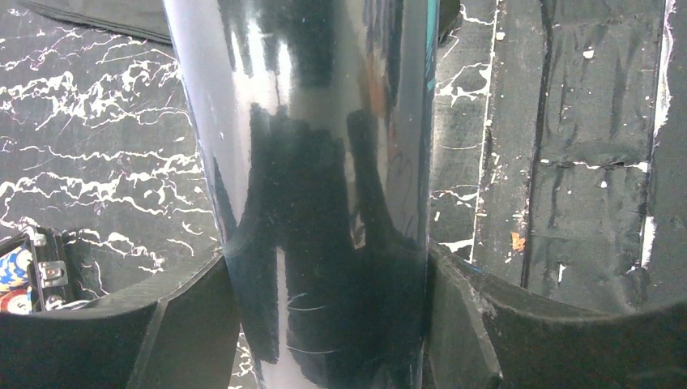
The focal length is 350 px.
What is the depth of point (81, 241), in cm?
40.4
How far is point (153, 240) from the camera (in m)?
0.363
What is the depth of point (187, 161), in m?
0.356
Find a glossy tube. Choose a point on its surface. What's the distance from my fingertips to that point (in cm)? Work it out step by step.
Where the fingertips would meet: at (331, 239), depth: about 14.9 cm
Glossy tube: at (309, 70), depth: about 6.5 cm
Forward = object depth - fingertip depth = 6.5 - 14.9 = -8.4 cm
Right of the fingertips: about -0.3 cm
Down from the fingertips: about -4.1 cm
Straight-line distance = sqrt(forward^2 + right^2 + down^2) = sqrt((-8.4)^2 + (-0.3)^2 + (-4.1)^2) = 9.4 cm
